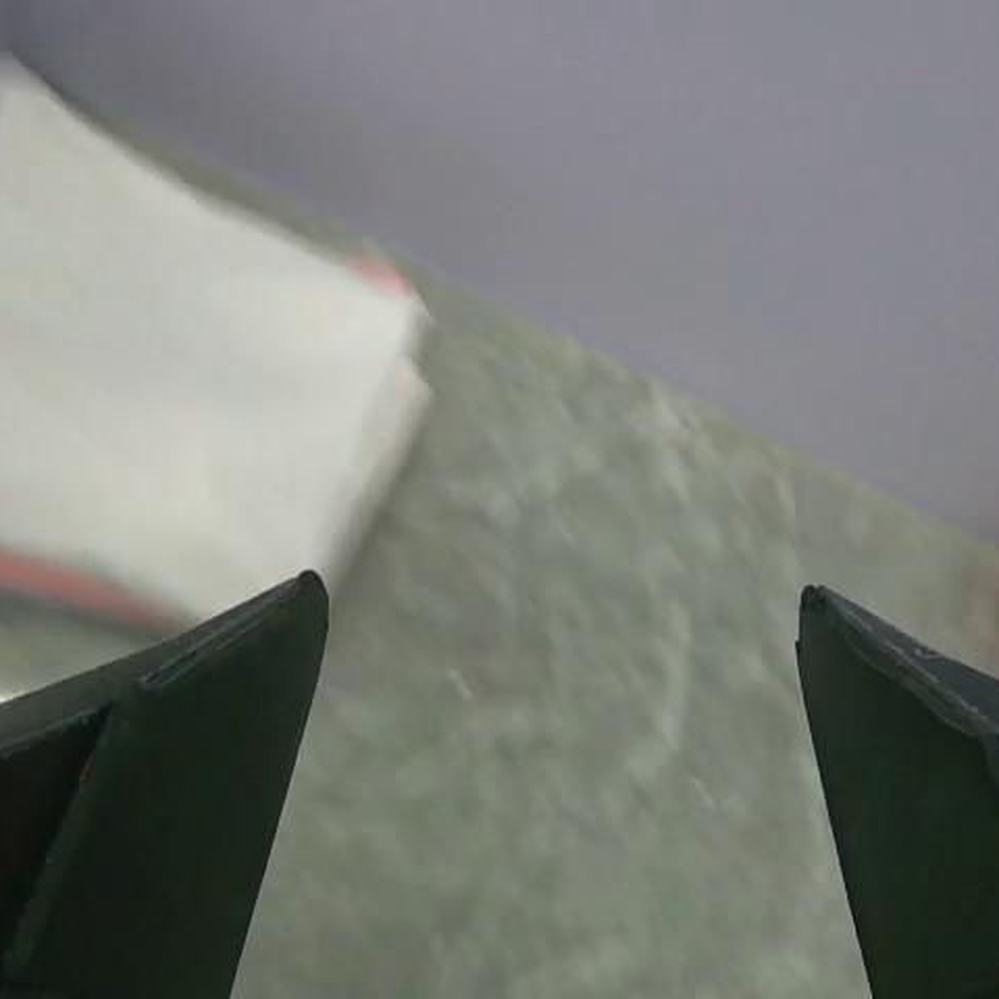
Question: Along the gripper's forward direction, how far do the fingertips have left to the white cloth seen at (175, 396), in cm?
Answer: 21.4 centimeters more.

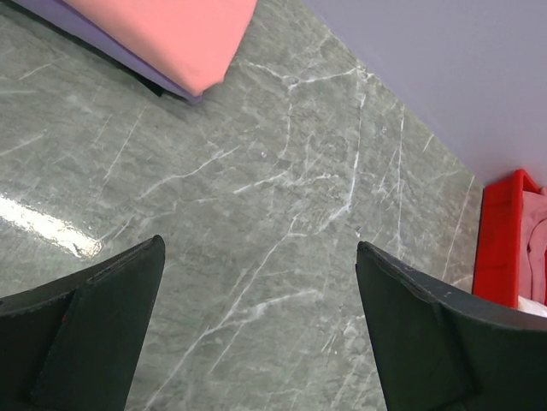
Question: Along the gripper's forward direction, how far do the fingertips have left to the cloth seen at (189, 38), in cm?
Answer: 22.8 centimeters more.

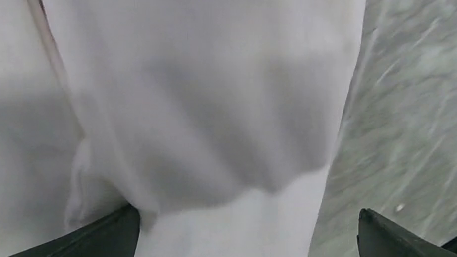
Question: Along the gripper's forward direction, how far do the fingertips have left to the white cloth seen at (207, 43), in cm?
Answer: 3.4 centimeters more.

